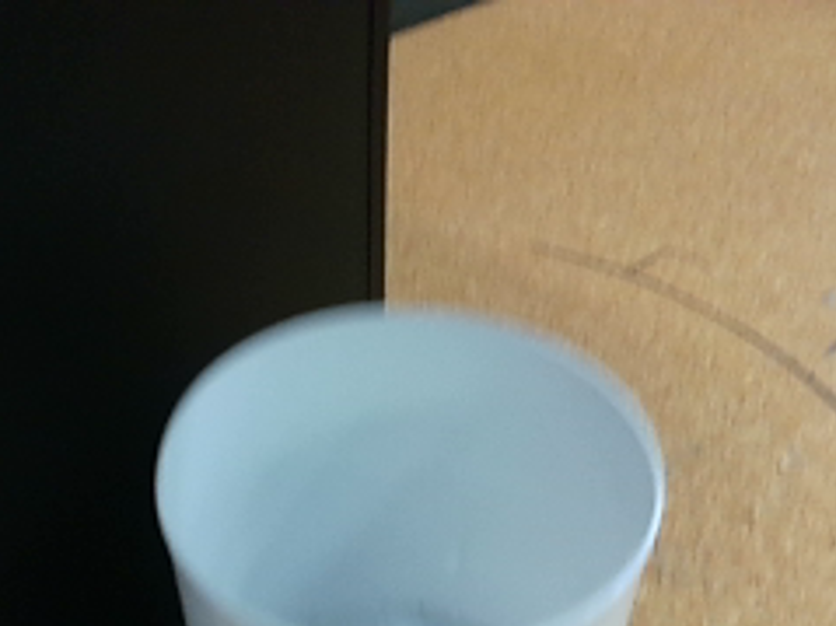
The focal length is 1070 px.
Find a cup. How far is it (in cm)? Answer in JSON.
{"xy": [411, 498], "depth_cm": 20.5}
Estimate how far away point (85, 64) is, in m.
0.156
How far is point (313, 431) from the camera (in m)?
0.194
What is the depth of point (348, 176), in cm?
20.2
